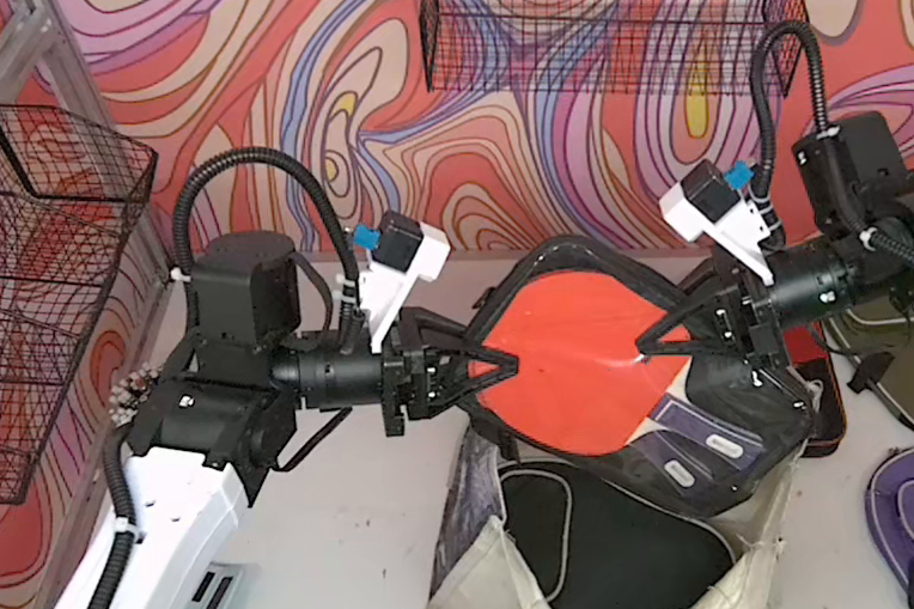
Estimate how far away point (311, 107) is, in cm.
108.4
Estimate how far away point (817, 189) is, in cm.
62.1
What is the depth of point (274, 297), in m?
0.574
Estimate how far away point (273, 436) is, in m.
0.559
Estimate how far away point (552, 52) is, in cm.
103.4
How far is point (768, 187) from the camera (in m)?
0.599
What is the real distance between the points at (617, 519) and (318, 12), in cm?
65.1
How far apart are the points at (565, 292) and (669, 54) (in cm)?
52.1
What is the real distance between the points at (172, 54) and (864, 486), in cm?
92.7
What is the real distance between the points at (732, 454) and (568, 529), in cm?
22.5
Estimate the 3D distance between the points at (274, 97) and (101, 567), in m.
0.745
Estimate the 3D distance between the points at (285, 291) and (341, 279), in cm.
3.8
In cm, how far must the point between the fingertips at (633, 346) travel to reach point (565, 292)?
7.6
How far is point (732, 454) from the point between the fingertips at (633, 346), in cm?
12.9
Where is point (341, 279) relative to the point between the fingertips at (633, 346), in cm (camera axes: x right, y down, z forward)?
-20.6, -4.6, -7.9
